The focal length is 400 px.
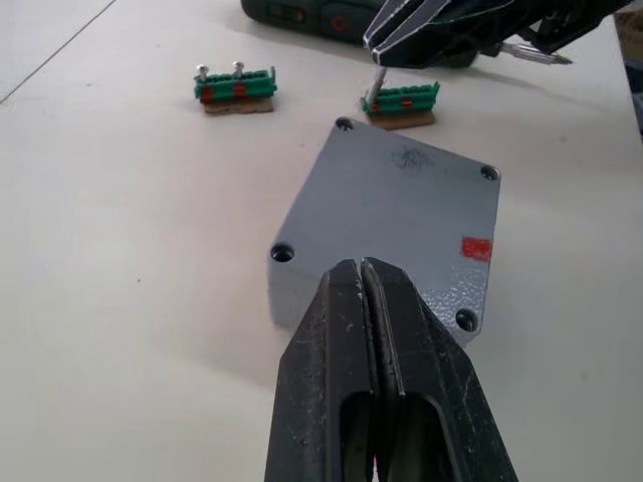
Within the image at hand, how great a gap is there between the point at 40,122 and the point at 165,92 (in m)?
0.071

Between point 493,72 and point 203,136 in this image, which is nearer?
point 203,136

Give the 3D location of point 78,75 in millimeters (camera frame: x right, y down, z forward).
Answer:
(-153, -103, 244)

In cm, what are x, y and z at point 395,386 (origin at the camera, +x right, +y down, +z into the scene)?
(1.1, 2.2, 5.8)

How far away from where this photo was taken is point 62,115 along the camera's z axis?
8.85 inches

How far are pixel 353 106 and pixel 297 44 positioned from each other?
2.89 inches

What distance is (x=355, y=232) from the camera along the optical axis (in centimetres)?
14.0

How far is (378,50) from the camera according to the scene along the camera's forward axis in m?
0.129

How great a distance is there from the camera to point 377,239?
0.139 meters

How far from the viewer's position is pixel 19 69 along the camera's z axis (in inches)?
9.53

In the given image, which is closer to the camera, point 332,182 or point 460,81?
point 332,182

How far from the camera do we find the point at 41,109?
226 millimetres

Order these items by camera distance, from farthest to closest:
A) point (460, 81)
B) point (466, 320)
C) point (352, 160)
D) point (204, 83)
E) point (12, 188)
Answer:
point (460, 81) → point (204, 83) → point (12, 188) → point (352, 160) → point (466, 320)

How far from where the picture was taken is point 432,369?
0.060 metres

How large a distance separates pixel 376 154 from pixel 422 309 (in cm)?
10.0

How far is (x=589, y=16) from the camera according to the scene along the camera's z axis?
0.457 ft

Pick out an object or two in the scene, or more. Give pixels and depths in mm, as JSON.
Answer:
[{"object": "lid", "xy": [387, 216], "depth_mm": 145}, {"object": "small screw", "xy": [373, 86], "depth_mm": 238}]

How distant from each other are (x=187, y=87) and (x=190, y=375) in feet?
0.584
